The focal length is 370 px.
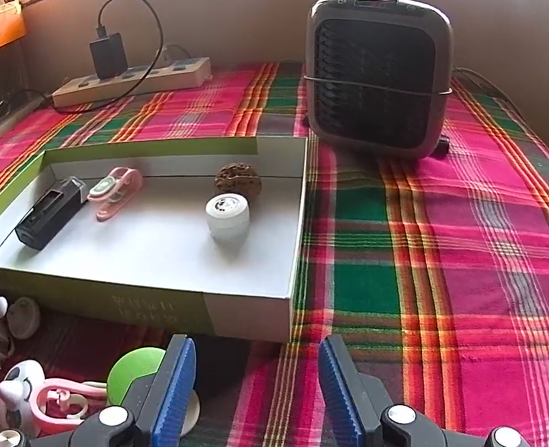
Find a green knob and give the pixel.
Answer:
(137, 372)

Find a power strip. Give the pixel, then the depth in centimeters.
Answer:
(131, 82), 47.2 centimeters

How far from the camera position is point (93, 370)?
0.530 ft

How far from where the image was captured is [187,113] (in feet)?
1.311

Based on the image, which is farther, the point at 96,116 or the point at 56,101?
the point at 56,101

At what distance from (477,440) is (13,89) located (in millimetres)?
784

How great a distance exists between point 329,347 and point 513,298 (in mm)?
148

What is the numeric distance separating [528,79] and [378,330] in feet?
1.896

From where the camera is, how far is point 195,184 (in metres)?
0.279

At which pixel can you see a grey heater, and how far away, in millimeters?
[378,82], 257 millimeters

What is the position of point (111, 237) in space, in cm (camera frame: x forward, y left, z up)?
(23.8, 11.3, -0.9)

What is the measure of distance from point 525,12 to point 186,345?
65.9cm

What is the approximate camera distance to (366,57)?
0.252 metres

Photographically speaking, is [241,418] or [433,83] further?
[433,83]

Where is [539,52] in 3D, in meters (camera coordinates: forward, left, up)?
(0.449, -0.448, 0.296)

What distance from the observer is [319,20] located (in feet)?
0.834

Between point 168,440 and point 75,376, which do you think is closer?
point 168,440

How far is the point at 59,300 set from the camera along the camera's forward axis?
17.7cm

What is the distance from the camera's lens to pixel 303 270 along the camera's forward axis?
0.686ft

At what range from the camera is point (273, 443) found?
0.441 ft
